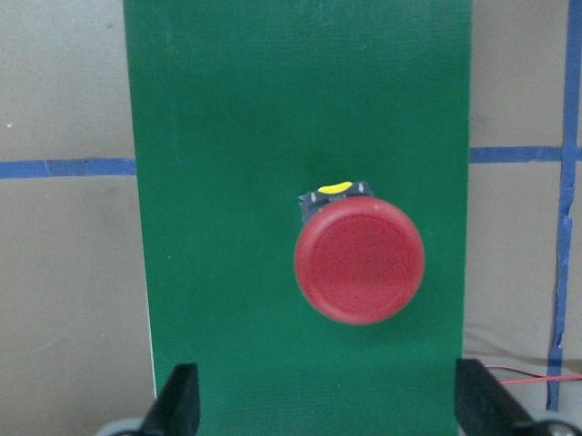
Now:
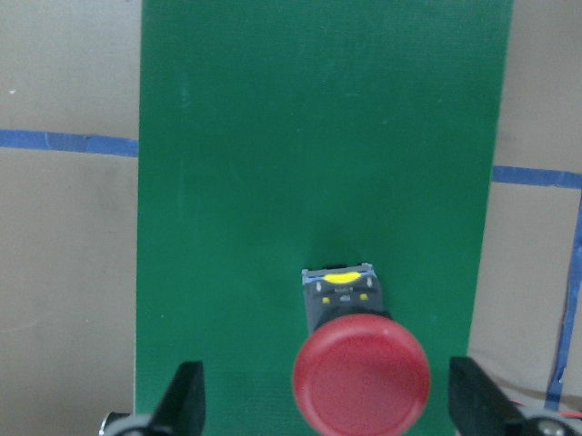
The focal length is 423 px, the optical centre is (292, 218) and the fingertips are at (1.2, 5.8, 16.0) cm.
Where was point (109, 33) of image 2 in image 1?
[96, 60]
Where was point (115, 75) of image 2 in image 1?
[105, 100]
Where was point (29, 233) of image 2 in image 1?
[38, 258]
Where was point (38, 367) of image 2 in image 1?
[61, 384]
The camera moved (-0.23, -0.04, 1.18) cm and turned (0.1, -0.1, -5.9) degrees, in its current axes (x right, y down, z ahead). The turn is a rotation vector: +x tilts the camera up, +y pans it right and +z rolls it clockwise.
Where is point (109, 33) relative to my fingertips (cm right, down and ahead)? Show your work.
In image 1: (96, 60)
Lens distortion: small
Without the rotation = (96, 60) rotated by (-0.1, 0.1, 5.9) degrees = (114, 42)
Disparity in y = 42 − 33 = 9 px, too small to triangulate
Estimated depth ≈ 23.4 cm
Right of the camera = (x − centre x) × depth ÷ focal length = (109 − 292) × 23.4 ÷ 423 = -10.1 cm
Down from the camera = (y − centre y) × depth ÷ focal length = (33 − 218) × 23.4 ÷ 423 = -10.2 cm
Offset = (right, down, depth) − fingertips = (-10.1, -10.2, 23.4) − (1.2, 5.8, 16.0) = (-11.3, -16.0, 7.4) cm
Between the fingers? no
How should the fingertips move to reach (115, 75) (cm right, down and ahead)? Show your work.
In image 1: (105, 100)
Lens distortion: small
Without the rotation = (105, 100) rotated by (-0.1, 0.1, 5.9) degrees = (119, 82)
Disparity in y = 82 − 75 = 7 px, too small to triangulate
Estimated depth ≈ 23.7 cm
Right of the camera = (x − centre x) × depth ÷ focal length = (115 − 292) × 23.7 ÷ 423 = -9.9 cm
Down from the camera = (y − centre y) × depth ÷ focal length = (75 − 218) × 23.7 ÷ 423 = -8.0 cm
Offset = (right, down, depth) − fingertips = (-9.9, -8.0, 23.7) − (1.2, 5.8, 16.0) = (-11.1, -13.8, 7.7) cm
Between the fingers? no
